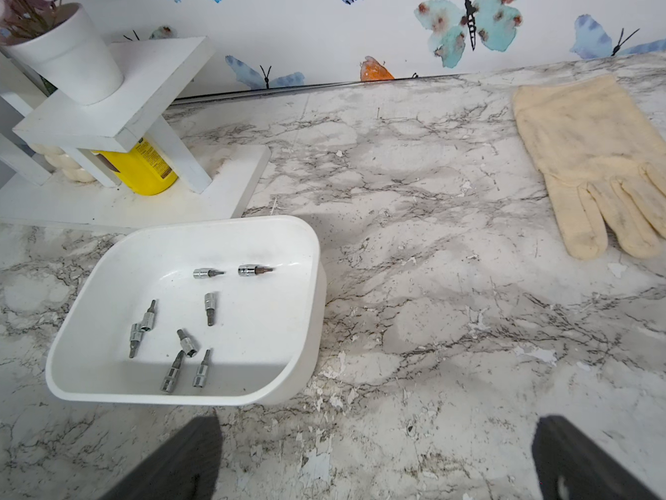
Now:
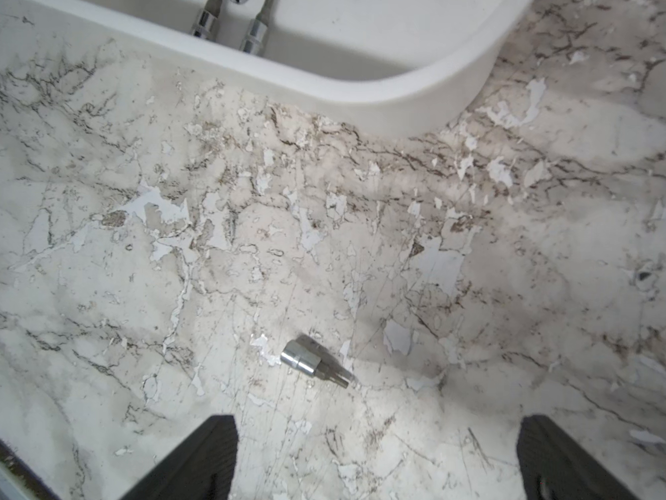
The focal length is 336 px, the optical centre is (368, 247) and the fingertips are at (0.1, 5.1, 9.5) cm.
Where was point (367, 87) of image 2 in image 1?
[260, 391]
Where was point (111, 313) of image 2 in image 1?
out of view
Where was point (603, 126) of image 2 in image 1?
[373, 364]
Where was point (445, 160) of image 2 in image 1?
[309, 404]
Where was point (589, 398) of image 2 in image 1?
out of view
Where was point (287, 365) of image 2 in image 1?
out of view
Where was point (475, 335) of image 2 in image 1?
out of view
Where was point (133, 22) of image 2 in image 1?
[130, 396]
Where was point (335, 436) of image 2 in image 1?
out of view
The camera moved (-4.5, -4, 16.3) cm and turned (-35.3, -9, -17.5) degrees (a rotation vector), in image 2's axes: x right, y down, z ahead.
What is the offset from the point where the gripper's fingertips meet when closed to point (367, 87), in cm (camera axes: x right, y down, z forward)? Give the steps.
Same point in image 1: (260, 391)
Lens distortion: small, but non-square pixels can throw off triangulation
Depth by eye ≈ 9.2 cm
Right of the camera ≈ 0.0 cm
Down from the camera ≈ -4.1 cm
From the fingertips = (right, down, depth) − fingertips = (0.0, -4.1, 9.2) − (0.1, 5.1, 9.5) = (-0.1, -9.2, -0.3) cm
Between the fingers? no
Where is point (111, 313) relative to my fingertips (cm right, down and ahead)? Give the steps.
Same point in image 1: out of view, so can't triangulate
Depth by eye ≈ 19.5 cm
Right of the camera ≈ -15.0 cm
Down from the camera ≈ 3.6 cm
From the fingertips = (right, down, depth) − fingertips = (-15.0, 3.6, 19.5) − (0.1, 5.1, 9.5) = (-15.1, -1.5, 10.0) cm
Between the fingers? no
